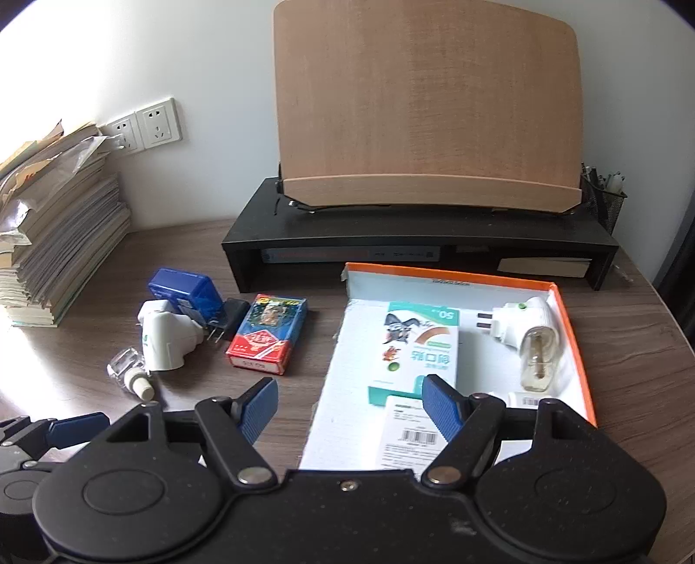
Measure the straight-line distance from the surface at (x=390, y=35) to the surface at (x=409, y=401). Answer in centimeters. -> 38.1 centimeters
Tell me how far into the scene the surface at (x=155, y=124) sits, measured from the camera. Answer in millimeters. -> 427 millimeters
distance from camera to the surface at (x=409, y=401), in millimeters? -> 240 millimeters
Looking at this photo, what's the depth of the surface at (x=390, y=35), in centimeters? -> 27.1 centimeters
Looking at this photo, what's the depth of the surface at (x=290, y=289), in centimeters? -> 39.2 centimeters
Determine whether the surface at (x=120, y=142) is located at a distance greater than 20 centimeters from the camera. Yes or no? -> yes
